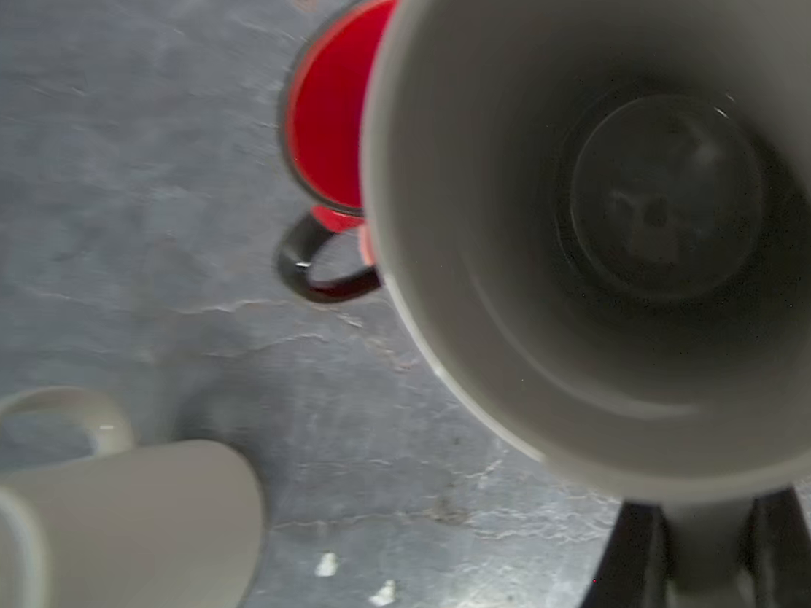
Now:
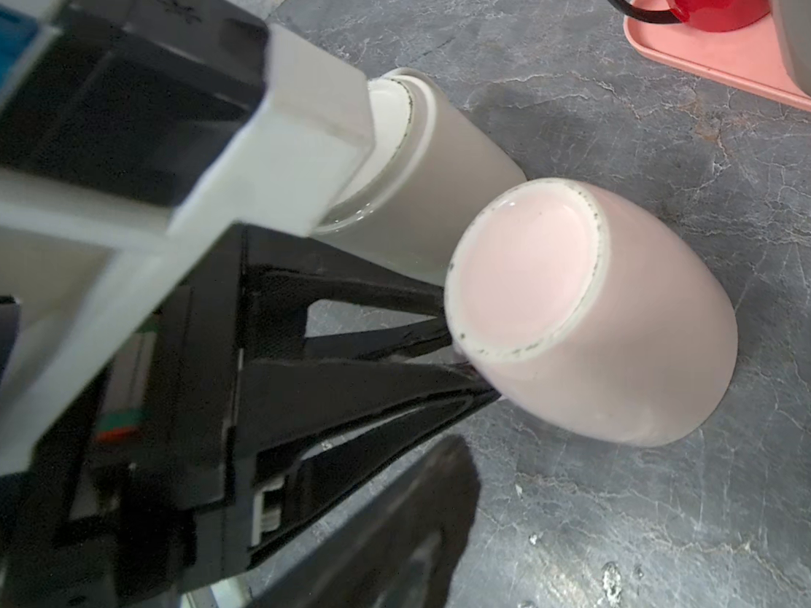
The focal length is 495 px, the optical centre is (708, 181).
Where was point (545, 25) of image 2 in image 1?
[251, 214]
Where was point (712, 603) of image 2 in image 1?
out of view
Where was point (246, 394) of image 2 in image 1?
out of view
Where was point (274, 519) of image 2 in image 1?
out of view
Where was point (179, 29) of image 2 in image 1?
moved
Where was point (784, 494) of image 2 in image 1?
out of view
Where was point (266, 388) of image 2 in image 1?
out of view
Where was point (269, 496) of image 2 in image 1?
out of view
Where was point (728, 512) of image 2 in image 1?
out of view
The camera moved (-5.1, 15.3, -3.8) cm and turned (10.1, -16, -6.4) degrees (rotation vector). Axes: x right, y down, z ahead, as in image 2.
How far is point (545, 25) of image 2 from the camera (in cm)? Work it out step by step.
Match in image 1: (251, 214)
Lens distortion: small, but non-square pixels can throw off triangulation
Estimated depth ≈ 36.0 cm
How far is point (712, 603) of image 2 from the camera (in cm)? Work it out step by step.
Match in image 1: out of view, so can't triangulate
Estimated depth ≈ 17.9 cm
